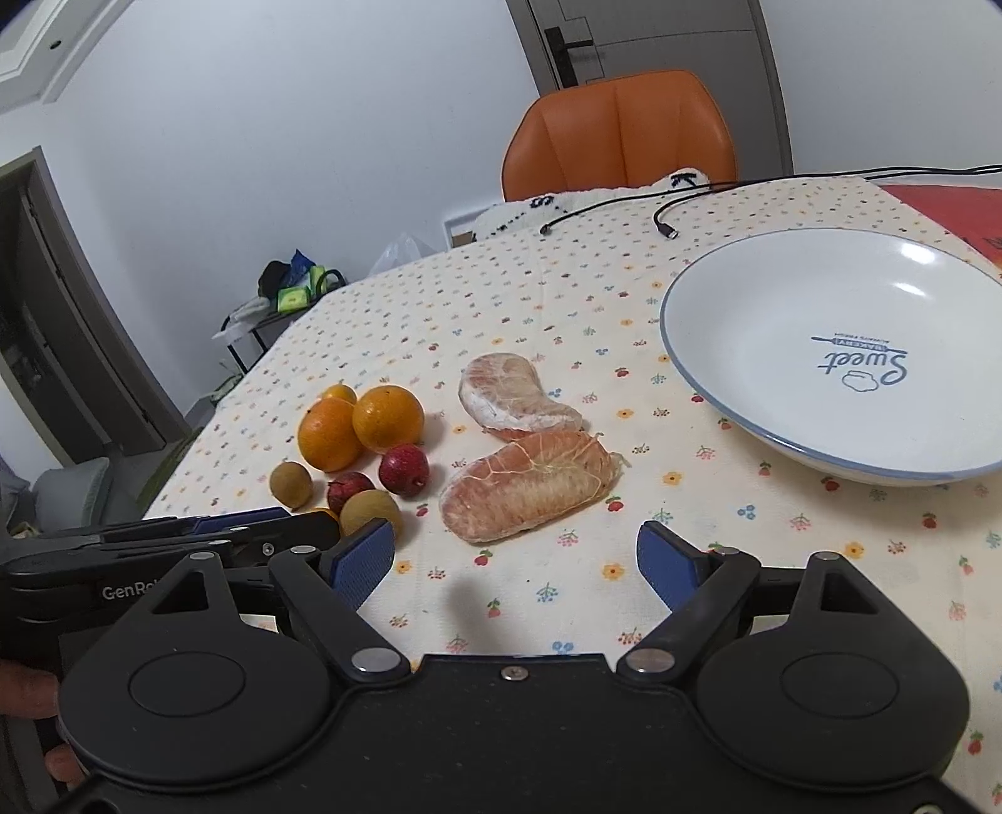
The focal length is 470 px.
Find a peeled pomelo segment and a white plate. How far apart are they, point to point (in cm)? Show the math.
Peeled pomelo segment: pixel (540, 476), depth ~ 18.6 cm
White plate: pixel (850, 349), depth ~ 19.3 cm
Gap in the image plane ~ 17.1 cm
Depth gap = 19.3 - 18.6 = 0.7 cm
Straight-line distance = sqrt(gap in the image plane**2 + depth gap**2) = sqrt(17.1**2 + 0.7**2) = 17.1 cm
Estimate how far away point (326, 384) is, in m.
0.35
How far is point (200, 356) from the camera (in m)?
2.18
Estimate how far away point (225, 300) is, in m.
1.95
